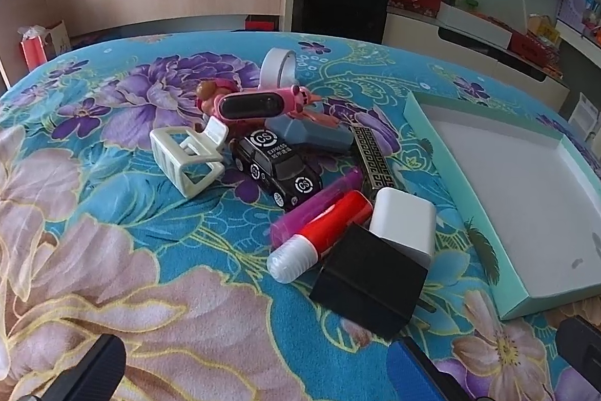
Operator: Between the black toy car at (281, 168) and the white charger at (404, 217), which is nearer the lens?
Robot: The white charger
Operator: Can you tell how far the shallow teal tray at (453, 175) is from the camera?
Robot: 20.3 centimetres
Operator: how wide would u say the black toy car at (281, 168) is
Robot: 3.4 centimetres
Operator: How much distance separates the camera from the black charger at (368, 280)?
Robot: 14.4 centimetres
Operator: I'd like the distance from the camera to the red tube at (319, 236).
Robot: 16.9 centimetres
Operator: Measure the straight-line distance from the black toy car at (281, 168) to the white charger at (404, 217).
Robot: 8.3 centimetres
